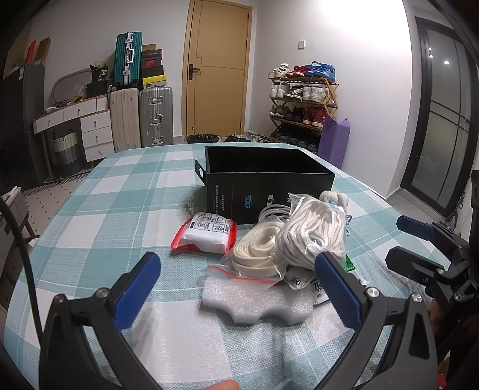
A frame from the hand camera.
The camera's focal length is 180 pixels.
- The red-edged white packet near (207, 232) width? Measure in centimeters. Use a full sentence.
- The true width of the red-edged white packet near (207, 232) is 6.7 cm.
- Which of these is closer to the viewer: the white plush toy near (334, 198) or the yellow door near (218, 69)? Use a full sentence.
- Of the white plush toy near (334, 198) and the yellow door near (218, 69), the shallower in depth is the white plush toy.
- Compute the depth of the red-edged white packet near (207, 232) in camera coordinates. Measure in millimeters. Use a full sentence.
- Measured from the camera, the red-edged white packet near (207, 232) is 192 mm away.
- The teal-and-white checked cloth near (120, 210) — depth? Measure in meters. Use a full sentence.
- The z-distance from the camera to the teal-and-white checked cloth near (120, 210) is 0.248 m.
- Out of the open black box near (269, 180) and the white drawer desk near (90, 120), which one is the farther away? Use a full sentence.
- Of the open black box near (269, 180) and the white drawer desk near (90, 120), the one farther from the camera is the white drawer desk.
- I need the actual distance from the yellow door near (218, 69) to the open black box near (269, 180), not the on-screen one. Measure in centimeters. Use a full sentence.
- The actual distance between the yellow door near (218, 69) and the open black box near (269, 180) is close to 251.6 cm.
